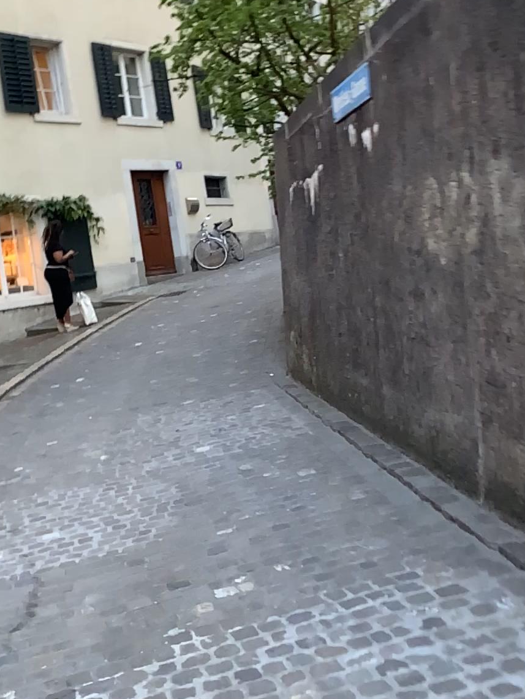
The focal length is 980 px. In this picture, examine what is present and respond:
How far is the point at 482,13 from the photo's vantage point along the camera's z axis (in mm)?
3966

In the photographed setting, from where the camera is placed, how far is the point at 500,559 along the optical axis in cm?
376

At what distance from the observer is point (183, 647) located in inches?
135

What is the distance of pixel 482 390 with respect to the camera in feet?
14.0

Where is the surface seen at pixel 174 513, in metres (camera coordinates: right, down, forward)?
(-0.44, 0.81, 4.94)

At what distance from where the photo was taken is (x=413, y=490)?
4.72 meters

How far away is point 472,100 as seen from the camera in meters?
4.12

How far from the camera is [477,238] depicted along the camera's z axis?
419 centimetres

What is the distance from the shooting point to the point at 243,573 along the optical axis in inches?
158

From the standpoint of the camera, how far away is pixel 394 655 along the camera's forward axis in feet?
10.3
